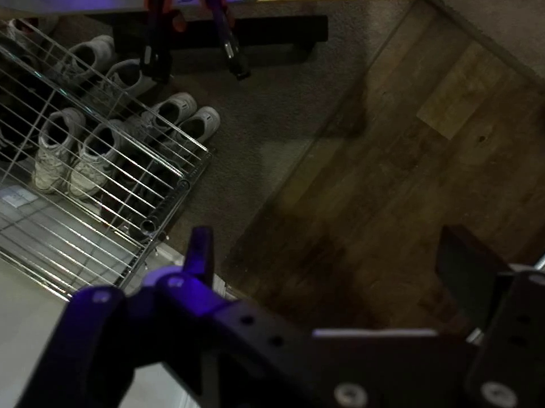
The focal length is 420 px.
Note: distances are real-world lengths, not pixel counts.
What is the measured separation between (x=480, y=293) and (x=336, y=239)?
4.485 ft

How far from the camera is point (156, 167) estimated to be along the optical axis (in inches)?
47.53

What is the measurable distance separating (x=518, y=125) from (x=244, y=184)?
2.969ft

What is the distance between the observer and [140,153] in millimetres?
1181

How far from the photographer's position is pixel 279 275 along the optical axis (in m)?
1.528

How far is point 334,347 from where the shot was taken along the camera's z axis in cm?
8.0

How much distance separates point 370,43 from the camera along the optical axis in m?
1.319

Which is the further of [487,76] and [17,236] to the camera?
[487,76]

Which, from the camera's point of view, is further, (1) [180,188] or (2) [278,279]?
(2) [278,279]

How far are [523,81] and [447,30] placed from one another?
29.1cm

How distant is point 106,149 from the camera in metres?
1.119

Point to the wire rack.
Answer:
[166,205]

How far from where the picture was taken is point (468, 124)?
1.383 meters

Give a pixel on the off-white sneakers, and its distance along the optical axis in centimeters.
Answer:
[49,170], 110.2 centimeters

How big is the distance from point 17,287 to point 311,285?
973 millimetres

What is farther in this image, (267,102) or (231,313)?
(267,102)

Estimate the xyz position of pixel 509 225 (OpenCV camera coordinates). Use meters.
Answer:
(0.808, 0.073, 1.472)

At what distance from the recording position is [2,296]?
819 millimetres

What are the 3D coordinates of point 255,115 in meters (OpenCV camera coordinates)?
(-0.057, -0.293, 1.372)
